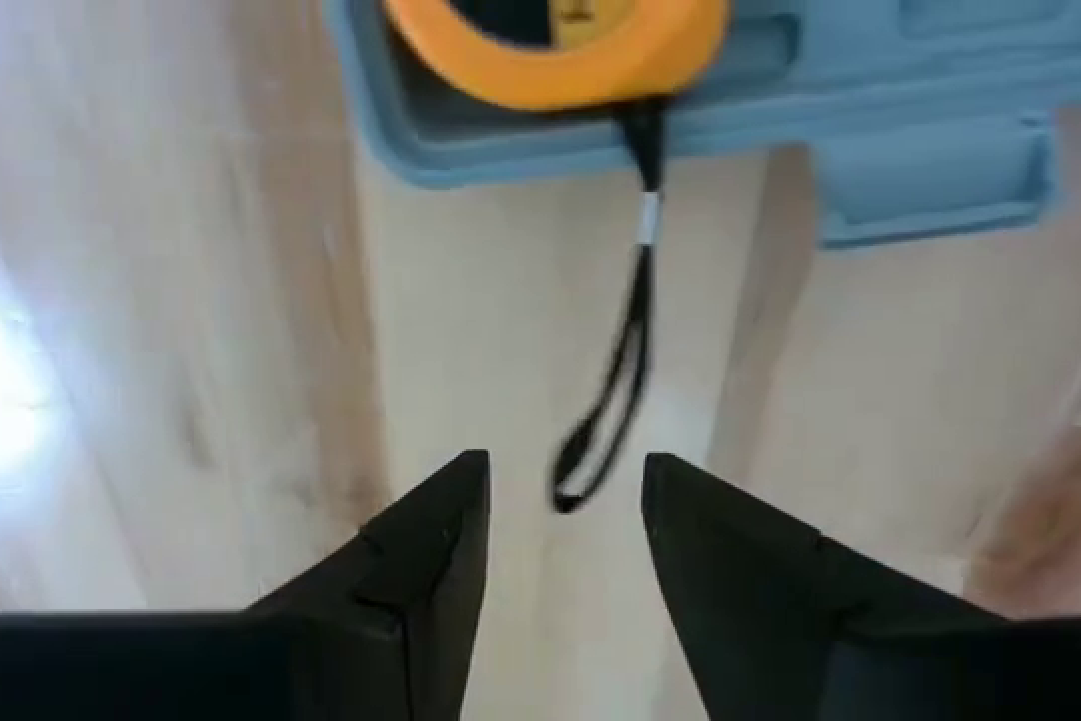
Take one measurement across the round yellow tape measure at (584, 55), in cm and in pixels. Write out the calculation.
Real size ~ 5.1 cm
Endpoints: (419, 55), (713, 55)
Apparent size = 713 - 419 = 294 px
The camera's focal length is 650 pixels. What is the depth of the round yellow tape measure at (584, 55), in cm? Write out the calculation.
Distance = focal length * real size / apparent size = 650 * 5.1 / 294 = 11.3 cm
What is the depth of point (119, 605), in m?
0.23
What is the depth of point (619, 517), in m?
0.20
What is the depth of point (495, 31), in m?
0.11
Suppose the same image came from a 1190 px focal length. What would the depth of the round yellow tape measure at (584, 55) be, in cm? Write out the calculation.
Distance = focal length * real size / apparent size = 1190 * 5.1 / 294 = 20.6 cm
